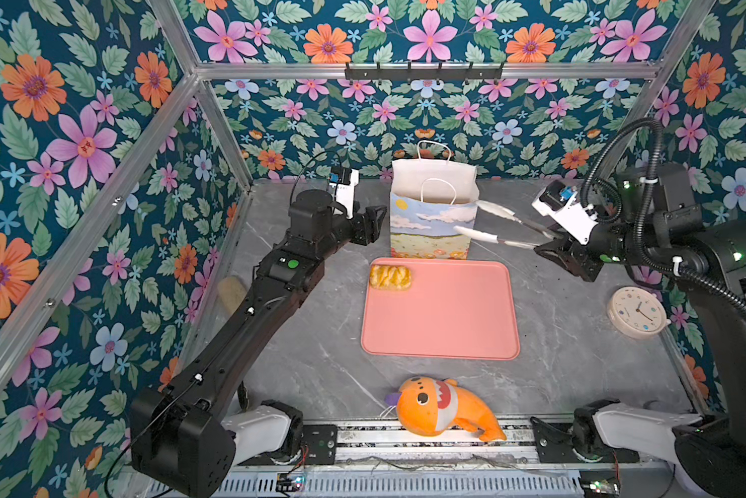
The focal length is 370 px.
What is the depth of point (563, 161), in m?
1.21
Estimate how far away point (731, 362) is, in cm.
38.7
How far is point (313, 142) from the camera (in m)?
1.15
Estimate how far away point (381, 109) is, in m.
1.06
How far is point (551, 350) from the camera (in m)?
0.88
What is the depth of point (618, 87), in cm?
100.5
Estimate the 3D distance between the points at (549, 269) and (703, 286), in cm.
64.6
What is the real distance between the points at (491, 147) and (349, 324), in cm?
68.5
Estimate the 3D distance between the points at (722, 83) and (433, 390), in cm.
88.5
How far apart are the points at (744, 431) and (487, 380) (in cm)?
50.8
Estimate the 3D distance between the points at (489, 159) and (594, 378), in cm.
68.3
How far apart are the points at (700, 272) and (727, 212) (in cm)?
57.2
